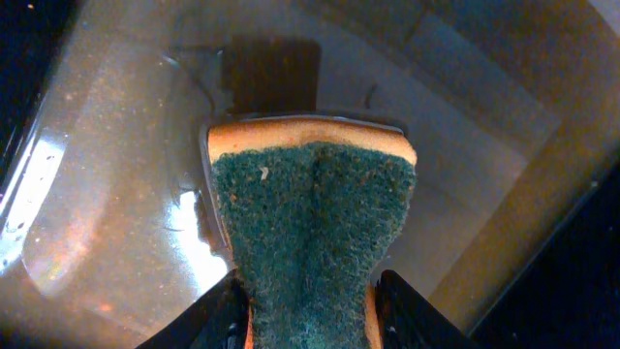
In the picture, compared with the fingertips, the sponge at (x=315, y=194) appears higher.
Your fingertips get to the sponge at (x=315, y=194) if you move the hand 2 mm to the right, 34 mm up and 4 mm back.
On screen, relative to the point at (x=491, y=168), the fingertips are lower.
